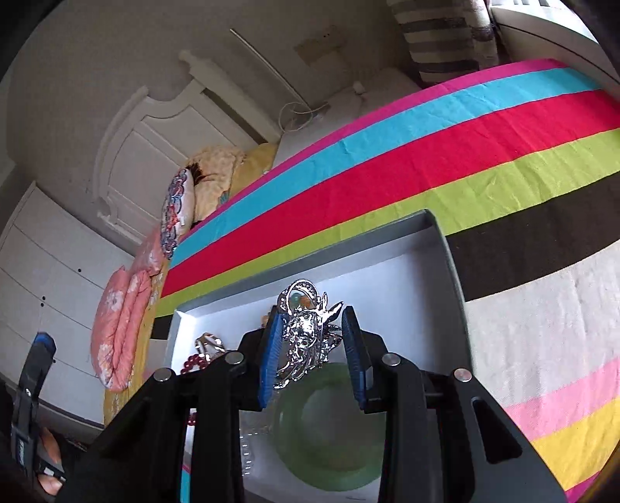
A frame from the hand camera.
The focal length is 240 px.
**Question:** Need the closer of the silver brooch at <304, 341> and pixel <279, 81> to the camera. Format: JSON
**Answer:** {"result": "silver brooch at <304, 341>"}

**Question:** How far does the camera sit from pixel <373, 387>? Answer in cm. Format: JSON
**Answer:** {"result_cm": 6.9}

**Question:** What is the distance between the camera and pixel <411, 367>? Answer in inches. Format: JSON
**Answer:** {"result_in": 2.7}

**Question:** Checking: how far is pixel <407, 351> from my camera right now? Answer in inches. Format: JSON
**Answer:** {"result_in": 4.5}

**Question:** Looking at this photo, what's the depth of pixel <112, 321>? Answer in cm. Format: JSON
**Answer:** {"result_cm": 87.9}

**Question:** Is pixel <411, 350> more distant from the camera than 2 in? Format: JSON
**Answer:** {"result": true}

